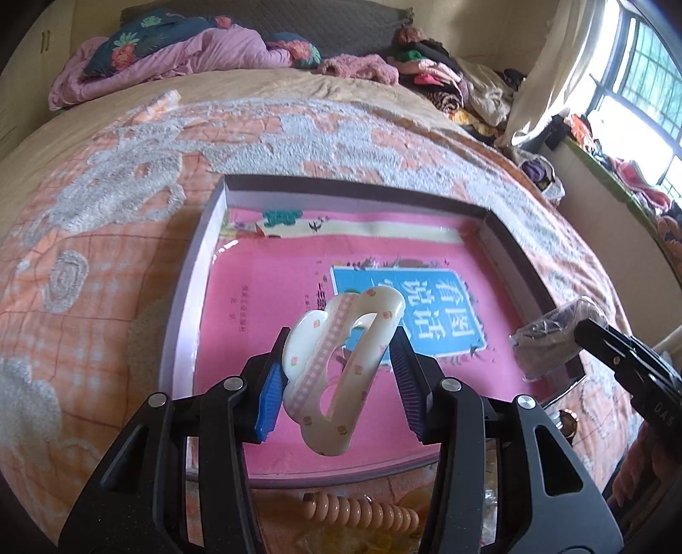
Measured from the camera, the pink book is 19.4cm away.
